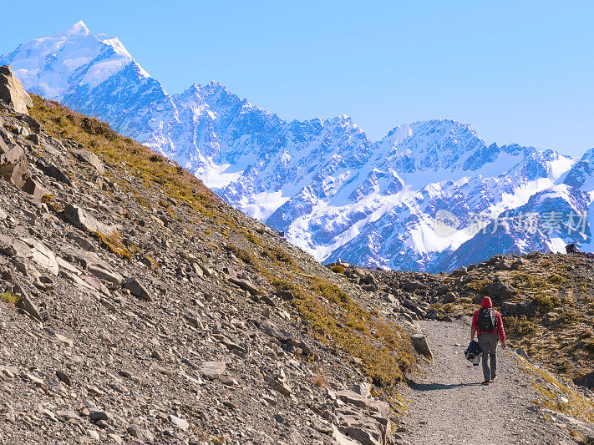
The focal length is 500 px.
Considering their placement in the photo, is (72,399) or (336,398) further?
(336,398)

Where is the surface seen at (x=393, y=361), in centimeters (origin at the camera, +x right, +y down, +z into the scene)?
(433, 627, 2265)

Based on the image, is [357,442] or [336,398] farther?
[336,398]

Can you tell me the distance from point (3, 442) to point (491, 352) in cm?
2014

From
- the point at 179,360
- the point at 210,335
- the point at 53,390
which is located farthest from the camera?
the point at 210,335

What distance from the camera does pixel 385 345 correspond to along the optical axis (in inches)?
975

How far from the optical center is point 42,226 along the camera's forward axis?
14404 mm

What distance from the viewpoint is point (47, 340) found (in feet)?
31.7

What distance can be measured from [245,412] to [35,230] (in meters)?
7.73

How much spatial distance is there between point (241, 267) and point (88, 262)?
937 centimetres

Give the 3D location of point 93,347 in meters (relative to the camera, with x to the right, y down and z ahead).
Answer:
(-4.30, 2.64, 10.43)

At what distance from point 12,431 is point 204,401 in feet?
14.8

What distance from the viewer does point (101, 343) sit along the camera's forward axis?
424 inches

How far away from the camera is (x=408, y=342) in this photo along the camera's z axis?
28369 mm

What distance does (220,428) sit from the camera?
10.3 metres

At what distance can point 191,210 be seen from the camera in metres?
26.7

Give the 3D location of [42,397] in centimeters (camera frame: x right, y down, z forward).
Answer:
(-413, 284, 799)

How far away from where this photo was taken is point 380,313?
3398 centimetres

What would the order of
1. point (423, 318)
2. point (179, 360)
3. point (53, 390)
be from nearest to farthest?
point (53, 390) → point (179, 360) → point (423, 318)

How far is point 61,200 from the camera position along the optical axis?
16728 millimetres

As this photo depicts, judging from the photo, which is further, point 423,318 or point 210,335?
point 423,318

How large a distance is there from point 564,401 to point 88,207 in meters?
20.5

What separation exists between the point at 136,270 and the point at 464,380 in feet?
53.5
